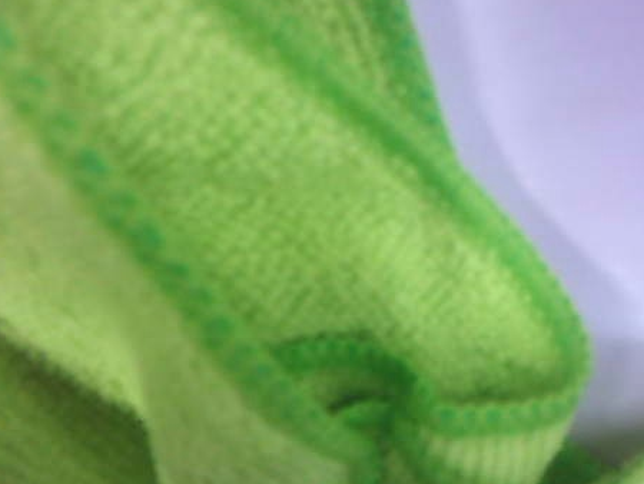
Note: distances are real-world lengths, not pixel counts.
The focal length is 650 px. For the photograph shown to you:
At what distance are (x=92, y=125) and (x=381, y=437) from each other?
58 mm

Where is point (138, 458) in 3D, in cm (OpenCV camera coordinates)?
(-2.4, 2.9, 8.7)

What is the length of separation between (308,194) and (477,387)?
4.1 cm

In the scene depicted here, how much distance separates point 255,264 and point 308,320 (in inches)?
0.47

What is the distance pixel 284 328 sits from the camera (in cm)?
9.7

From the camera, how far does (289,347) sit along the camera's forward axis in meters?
0.097

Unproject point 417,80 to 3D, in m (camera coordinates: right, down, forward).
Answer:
(0.014, -0.024, 0.097)

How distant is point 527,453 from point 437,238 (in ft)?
0.121

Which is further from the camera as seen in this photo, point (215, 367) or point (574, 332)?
point (574, 332)

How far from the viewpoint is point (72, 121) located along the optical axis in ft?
0.266

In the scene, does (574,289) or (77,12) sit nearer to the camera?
(77,12)

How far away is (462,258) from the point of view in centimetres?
10.1

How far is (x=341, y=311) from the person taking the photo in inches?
3.87

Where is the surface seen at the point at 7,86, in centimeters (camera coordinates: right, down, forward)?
(-3.6, -1.8, 7.9)

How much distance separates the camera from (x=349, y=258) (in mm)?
98

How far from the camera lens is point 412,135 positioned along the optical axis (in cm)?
9.6

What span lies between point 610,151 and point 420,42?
1.41 inches

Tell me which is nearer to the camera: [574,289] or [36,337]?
[36,337]

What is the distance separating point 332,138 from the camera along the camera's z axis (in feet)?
0.308

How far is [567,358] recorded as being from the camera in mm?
106
